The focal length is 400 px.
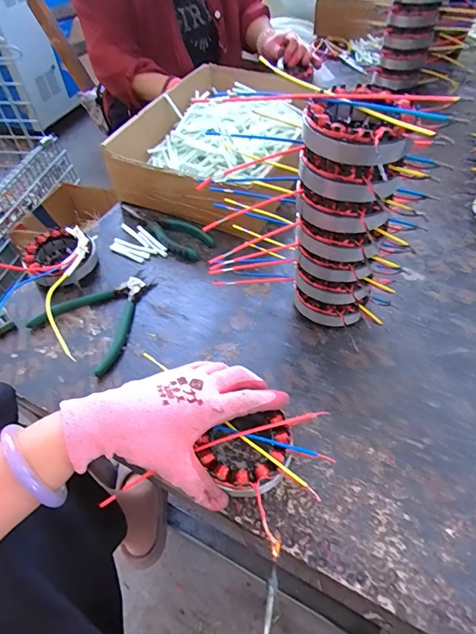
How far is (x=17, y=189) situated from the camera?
3.556 ft

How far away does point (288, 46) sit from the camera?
0.852 metres

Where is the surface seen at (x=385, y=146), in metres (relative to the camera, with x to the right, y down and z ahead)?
(0.107, -0.124, 0.288)

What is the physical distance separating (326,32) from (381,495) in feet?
3.570

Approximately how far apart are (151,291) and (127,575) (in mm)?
612

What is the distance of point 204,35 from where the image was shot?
0.952 metres

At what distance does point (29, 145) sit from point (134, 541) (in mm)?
1157

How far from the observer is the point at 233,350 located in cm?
44.2

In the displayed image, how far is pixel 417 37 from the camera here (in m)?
0.726

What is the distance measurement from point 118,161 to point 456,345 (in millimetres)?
475

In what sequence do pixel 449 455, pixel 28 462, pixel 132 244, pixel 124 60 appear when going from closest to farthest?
1. pixel 28 462
2. pixel 449 455
3. pixel 132 244
4. pixel 124 60

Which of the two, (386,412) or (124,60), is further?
(124,60)

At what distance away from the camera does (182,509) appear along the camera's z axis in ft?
2.335

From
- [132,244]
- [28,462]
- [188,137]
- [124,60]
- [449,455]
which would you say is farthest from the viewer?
[124,60]

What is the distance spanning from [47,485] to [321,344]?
0.292m

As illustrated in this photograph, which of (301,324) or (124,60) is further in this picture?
(124,60)

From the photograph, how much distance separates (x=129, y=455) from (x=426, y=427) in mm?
272

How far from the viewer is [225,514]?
0.334 m

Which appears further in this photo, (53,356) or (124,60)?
(124,60)

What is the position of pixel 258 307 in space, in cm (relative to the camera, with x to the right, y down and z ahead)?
(2.5, -1.1, 48.2)

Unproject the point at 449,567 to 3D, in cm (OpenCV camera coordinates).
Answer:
(16.2, 19.2, 30.5)

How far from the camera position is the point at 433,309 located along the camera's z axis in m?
0.469

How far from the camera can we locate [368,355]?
17.03 inches
